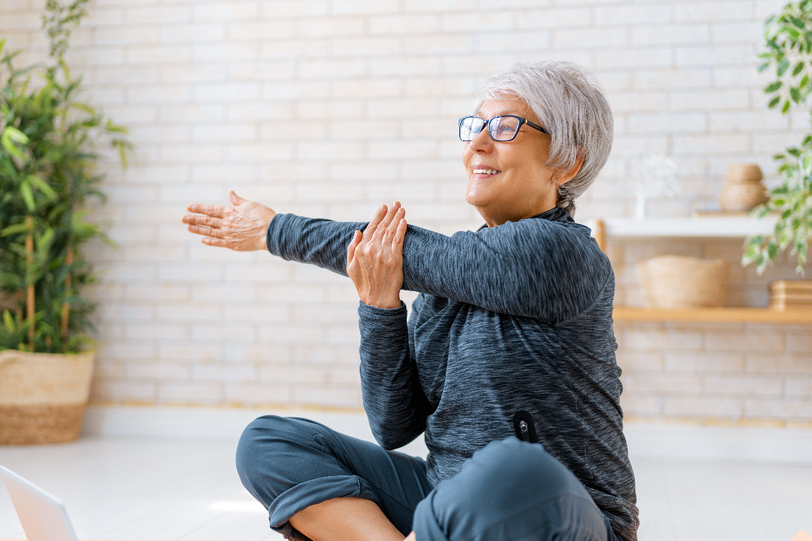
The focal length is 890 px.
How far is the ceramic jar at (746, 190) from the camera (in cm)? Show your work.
Opposite edges: (719, 198), (768, 198)
True span: about 18.5 cm
Apparent span = 768 - 719 = 49 px
Depth = focal length * true span / apparent span = 890 * 18.5 / 49 = 336.0 cm
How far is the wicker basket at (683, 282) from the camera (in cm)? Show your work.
Opposite edges: (639, 280), (728, 280)
True span: about 33.0 cm
Apparent span = 728 - 639 = 89 px
Depth = focal length * true span / apparent span = 890 * 33.0 / 89 = 330.0 cm
